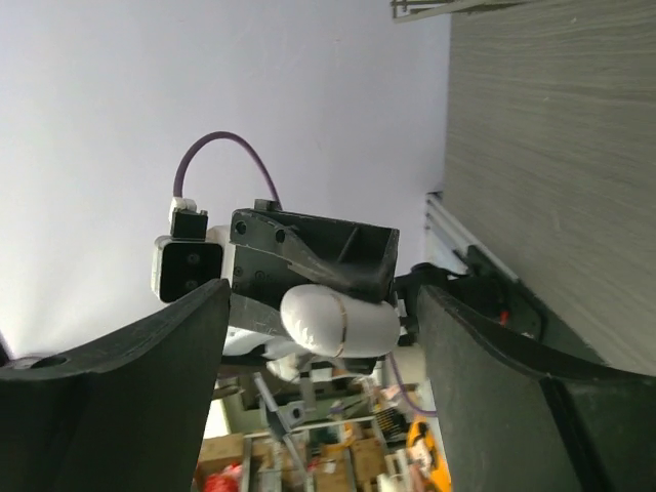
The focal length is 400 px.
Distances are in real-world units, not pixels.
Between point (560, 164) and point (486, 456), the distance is 393 millimeters.
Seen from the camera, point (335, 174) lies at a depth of 771 millimeters.
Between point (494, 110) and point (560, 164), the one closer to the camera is point (560, 164).
